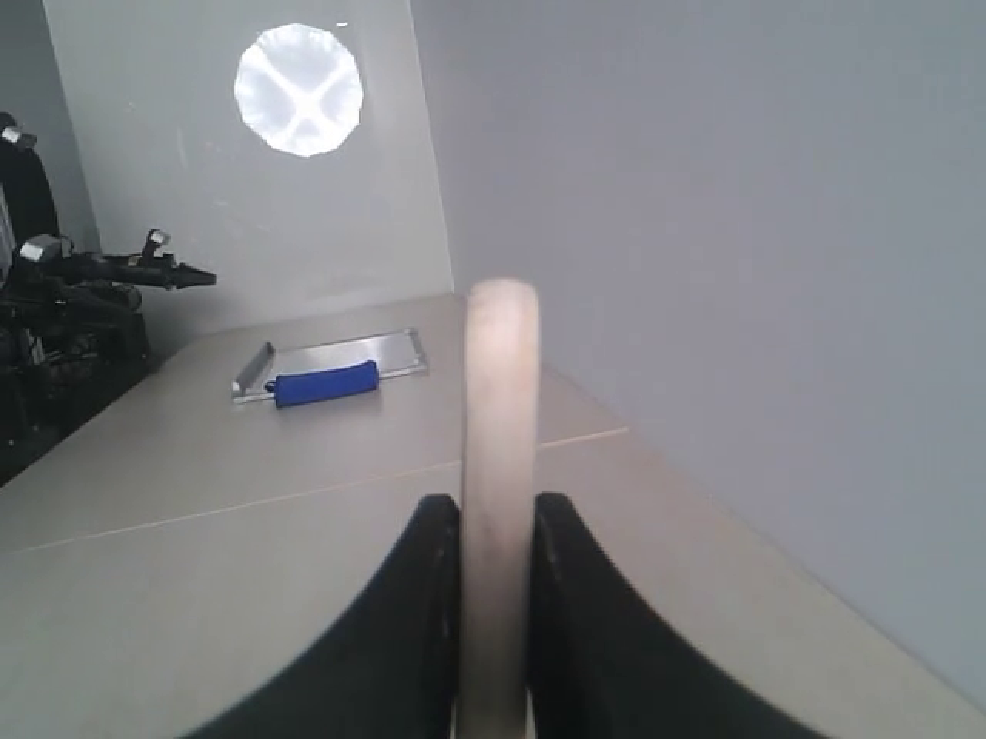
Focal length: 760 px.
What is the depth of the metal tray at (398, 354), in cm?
133.9
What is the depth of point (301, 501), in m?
0.72
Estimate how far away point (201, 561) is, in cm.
62.6
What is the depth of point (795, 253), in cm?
44.0
